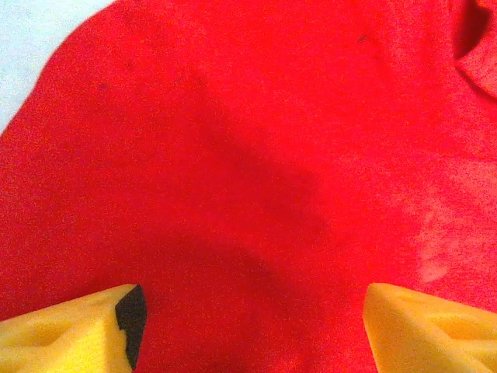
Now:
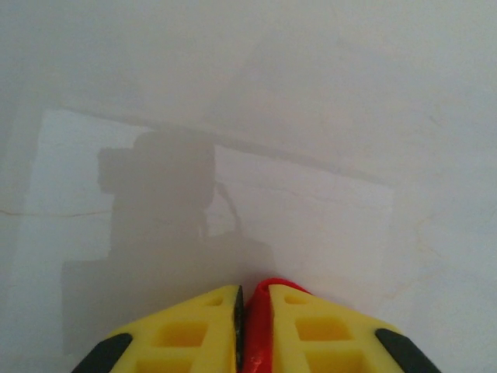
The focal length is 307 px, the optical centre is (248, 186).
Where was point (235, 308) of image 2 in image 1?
on the gripper
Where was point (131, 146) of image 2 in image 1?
out of view
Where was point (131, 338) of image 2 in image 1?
on the gripper
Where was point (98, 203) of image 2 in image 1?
out of view
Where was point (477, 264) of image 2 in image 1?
out of view
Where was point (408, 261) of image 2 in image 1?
out of view
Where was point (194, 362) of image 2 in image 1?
on the gripper
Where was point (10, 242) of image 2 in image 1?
out of view
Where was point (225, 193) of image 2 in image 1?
out of view
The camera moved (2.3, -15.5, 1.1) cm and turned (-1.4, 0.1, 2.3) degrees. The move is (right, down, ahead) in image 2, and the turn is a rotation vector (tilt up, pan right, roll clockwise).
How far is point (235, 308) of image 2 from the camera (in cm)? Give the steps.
Match in image 1: it moves with the camera, so can't triangulate
Estimated depth ≈ 7.6 cm
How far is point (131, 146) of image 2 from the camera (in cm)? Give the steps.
Match in image 1: out of view, so can't triangulate
Estimated depth ≈ 8.2 cm
